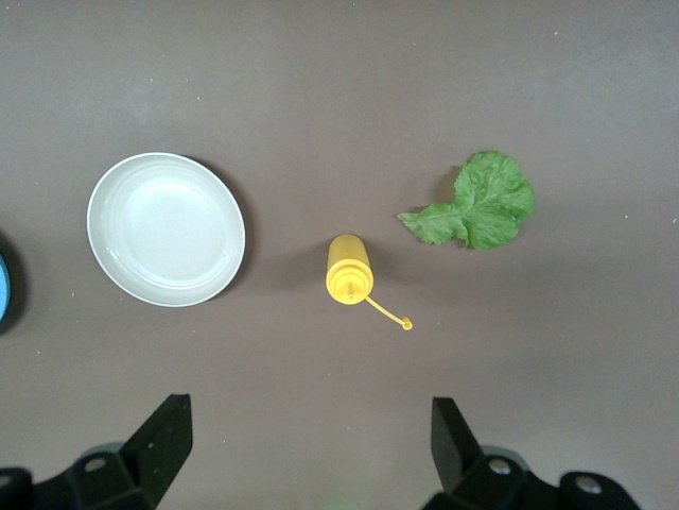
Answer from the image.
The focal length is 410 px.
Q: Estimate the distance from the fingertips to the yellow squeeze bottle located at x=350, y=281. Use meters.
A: approx 0.239 meters
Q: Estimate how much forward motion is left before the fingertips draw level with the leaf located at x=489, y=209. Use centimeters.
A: Something like 36.7 centimeters.
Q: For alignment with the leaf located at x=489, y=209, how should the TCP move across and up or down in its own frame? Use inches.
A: Move the gripper 7.9 inches to the right and 3.1 inches up.
